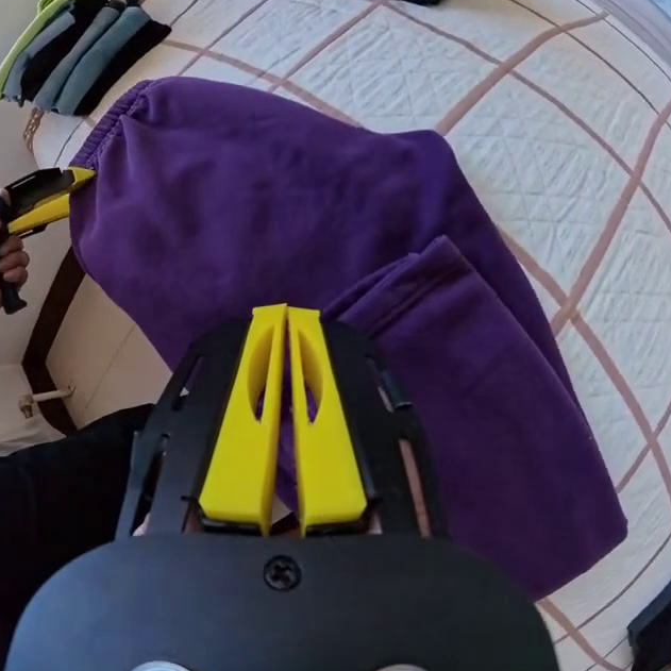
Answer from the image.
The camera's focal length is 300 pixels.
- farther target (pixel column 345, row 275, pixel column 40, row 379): Pixel column 40, row 379.
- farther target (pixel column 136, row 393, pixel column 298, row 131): Pixel column 136, row 393.
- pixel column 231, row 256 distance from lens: 23.7cm.
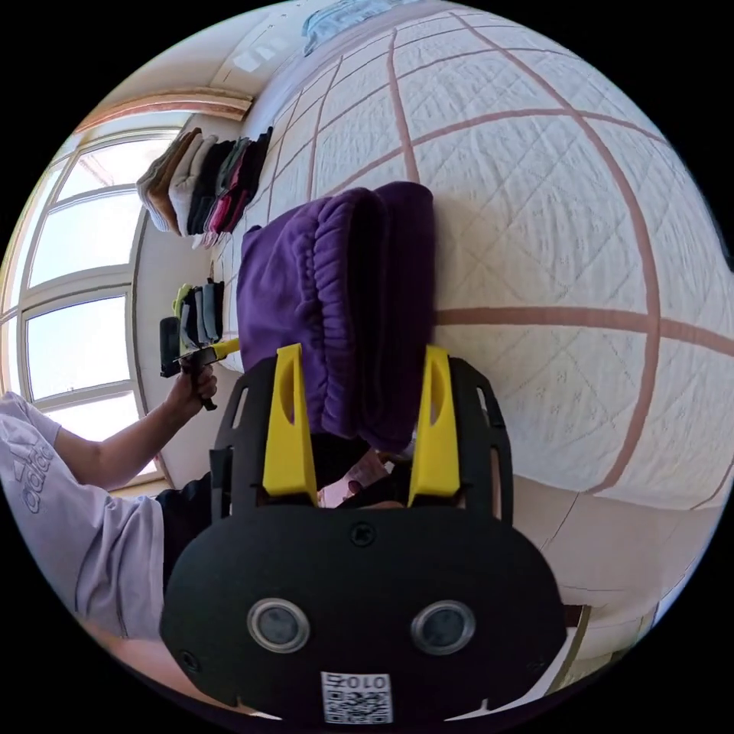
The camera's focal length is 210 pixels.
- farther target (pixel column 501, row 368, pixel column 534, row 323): Pixel column 501, row 368.
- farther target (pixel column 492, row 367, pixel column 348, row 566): Pixel column 492, row 367.
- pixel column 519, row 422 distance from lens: 13.7cm.
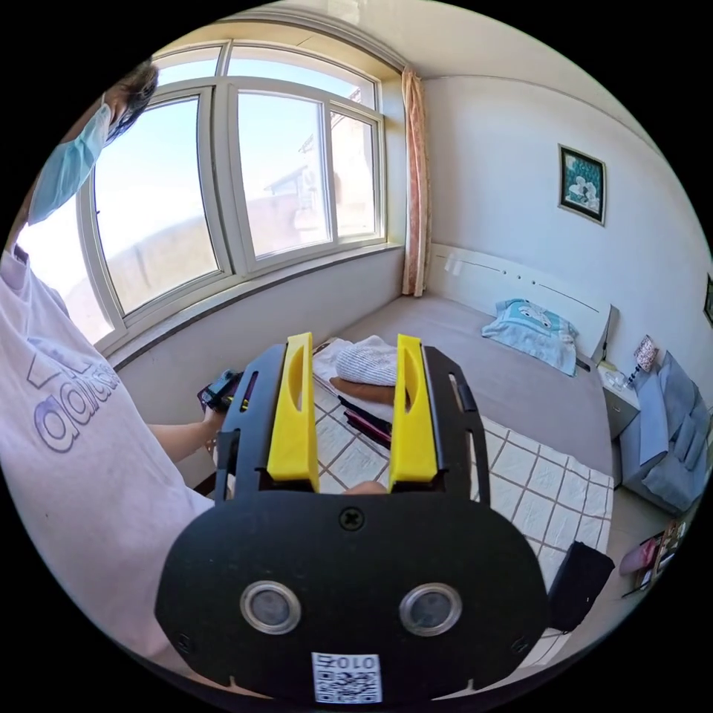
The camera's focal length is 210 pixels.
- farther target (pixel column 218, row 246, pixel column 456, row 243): Pixel column 456, row 243.
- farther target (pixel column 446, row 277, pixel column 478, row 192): Pixel column 446, row 277.
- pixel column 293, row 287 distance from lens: 118.0cm.
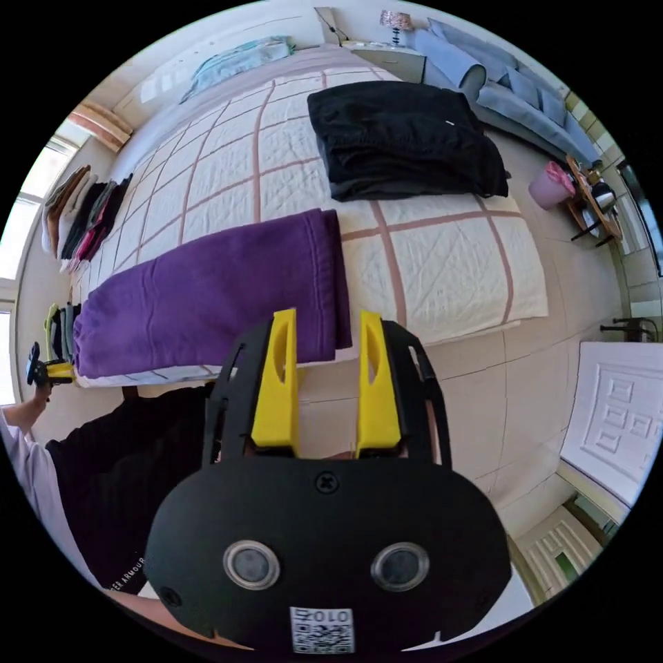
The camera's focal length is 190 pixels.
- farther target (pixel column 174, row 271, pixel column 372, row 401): Pixel column 174, row 271.
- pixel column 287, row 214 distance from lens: 26.2cm.
